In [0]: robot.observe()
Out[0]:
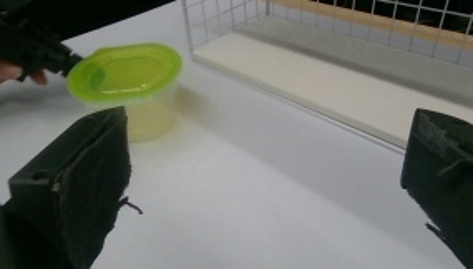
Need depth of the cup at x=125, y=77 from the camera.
0.359 m.
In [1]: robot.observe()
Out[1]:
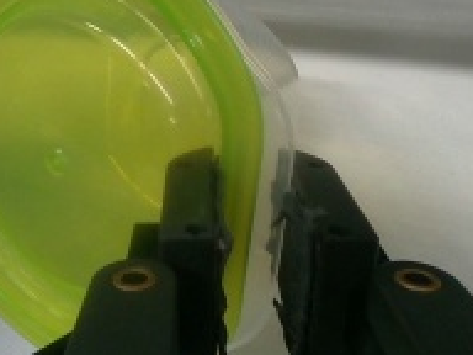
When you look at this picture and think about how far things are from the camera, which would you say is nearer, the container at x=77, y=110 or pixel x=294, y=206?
Pixel x=294, y=206.
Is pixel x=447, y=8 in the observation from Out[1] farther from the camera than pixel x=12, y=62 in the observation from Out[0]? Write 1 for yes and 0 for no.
0
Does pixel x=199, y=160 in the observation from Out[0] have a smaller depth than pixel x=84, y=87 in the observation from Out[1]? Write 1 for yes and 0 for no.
0
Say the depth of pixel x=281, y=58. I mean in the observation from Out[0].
0.426 m.
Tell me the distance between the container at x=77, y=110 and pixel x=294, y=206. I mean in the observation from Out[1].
0.062 m.
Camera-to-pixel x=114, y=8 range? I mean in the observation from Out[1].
0.113 m.
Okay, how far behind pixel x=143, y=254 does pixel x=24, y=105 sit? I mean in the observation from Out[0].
0.159 m.
